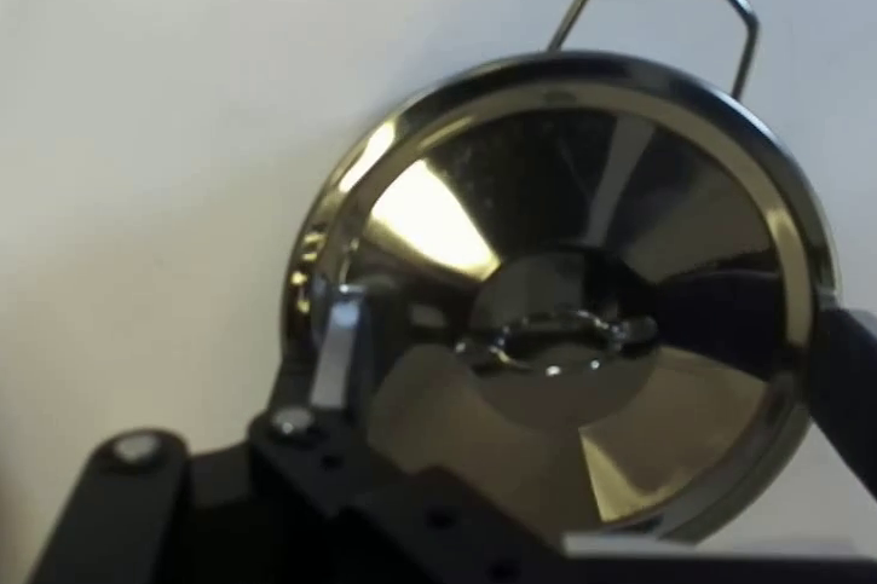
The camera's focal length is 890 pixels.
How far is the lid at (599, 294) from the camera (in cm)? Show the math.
True size ≈ 10.6 cm
Opposite edges: (450, 80), (745, 502)
Size in the image = sqrt((745 - 450)^2 + (502 - 80)^2) = 515 px
Distance = focal length * true size / size in the image = 890 * 10.6 / 515 = 18.3 cm
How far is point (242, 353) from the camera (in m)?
0.231
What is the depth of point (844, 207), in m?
0.225
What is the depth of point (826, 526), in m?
0.244
